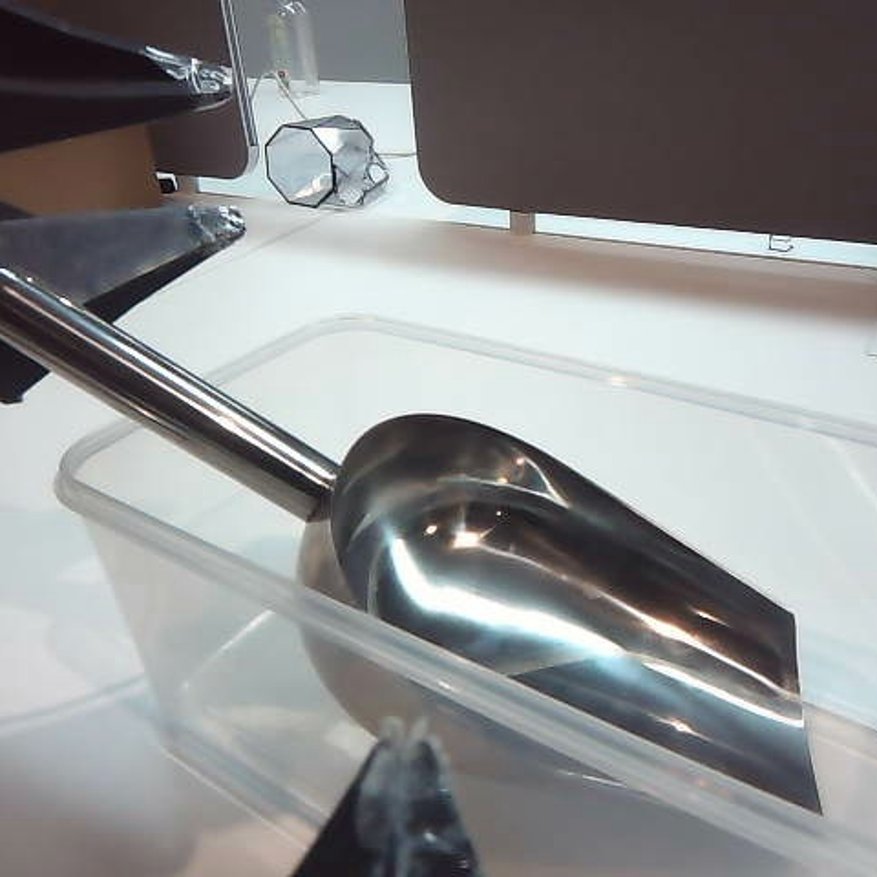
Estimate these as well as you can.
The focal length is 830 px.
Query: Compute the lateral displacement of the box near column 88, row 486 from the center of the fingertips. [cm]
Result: Left 10.0 centimeters
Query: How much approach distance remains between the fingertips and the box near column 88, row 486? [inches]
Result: 4.9 inches
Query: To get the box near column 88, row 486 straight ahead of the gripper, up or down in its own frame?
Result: Down
